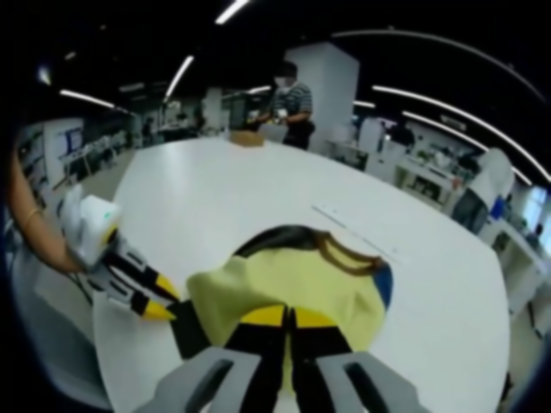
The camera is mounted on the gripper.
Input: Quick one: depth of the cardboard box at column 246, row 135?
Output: 1.164 m
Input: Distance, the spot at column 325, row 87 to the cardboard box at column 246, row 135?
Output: 2.144 m
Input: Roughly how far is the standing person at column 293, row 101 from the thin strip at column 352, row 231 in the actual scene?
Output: 1.473 m
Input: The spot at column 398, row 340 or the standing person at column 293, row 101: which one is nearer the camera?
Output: the spot at column 398, row 340
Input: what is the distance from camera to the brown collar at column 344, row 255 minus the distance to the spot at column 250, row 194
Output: -0.209 m
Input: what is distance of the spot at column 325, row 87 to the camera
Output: 2.311 m
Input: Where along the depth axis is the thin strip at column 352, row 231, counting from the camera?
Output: 0.425 m
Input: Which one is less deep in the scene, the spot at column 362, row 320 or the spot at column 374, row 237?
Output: the spot at column 362, row 320
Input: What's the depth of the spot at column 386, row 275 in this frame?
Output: 0.274 m
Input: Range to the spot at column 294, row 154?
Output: 1.092 m
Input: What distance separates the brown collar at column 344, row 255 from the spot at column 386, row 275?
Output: 0.089 m
